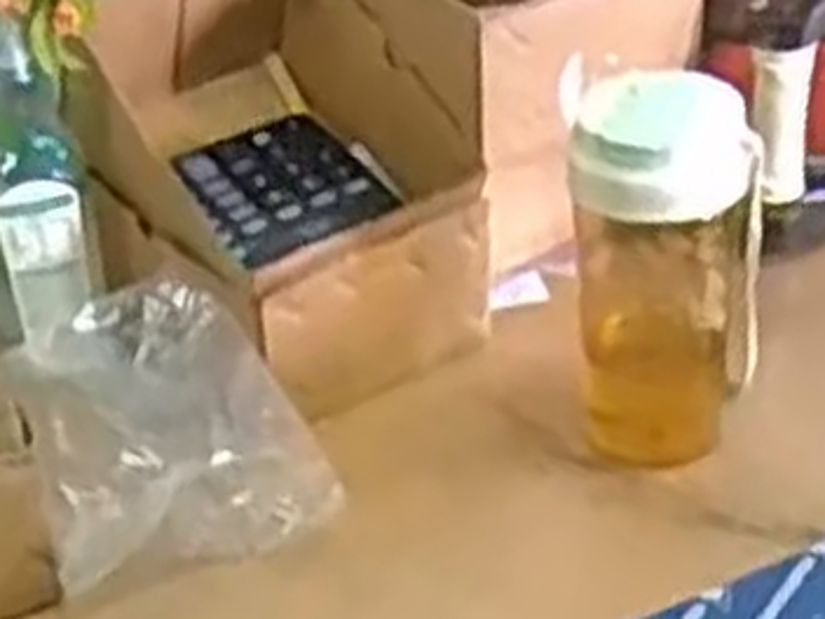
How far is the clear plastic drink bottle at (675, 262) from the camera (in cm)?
85.5
